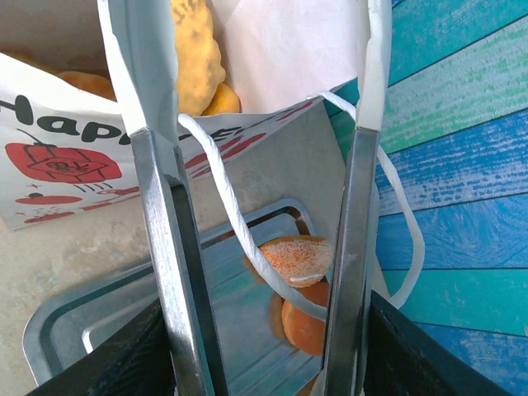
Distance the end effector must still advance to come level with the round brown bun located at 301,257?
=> ~0.245 meters.
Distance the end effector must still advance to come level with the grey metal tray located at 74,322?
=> ~0.141 meters.
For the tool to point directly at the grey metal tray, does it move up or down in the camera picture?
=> Down.
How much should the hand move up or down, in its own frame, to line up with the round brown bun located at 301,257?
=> Down by 0.176 meters.
